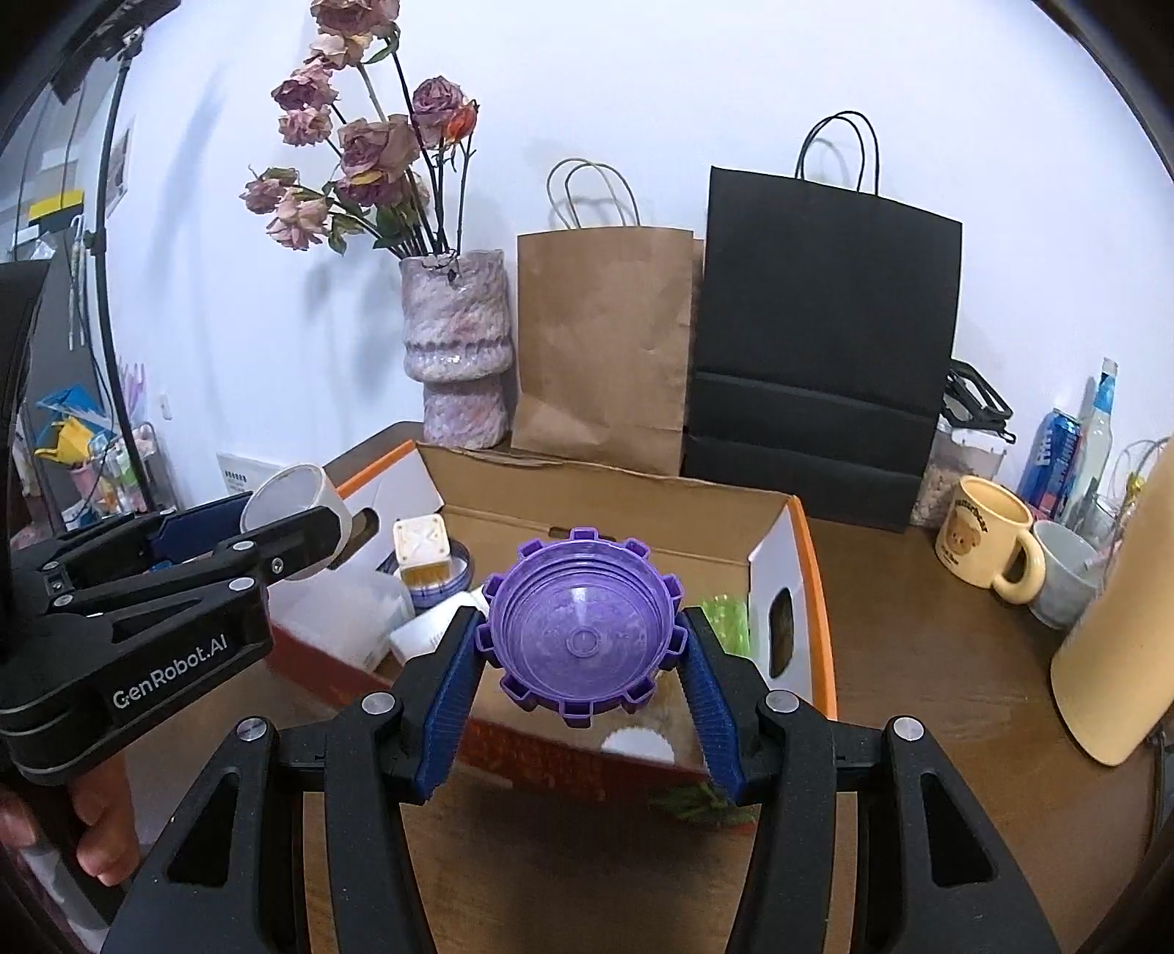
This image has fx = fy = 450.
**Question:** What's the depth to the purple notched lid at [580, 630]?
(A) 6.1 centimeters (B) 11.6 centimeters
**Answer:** B

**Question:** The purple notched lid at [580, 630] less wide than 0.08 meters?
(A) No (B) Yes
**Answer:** B

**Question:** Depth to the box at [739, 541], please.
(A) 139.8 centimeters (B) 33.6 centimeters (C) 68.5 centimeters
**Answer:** B

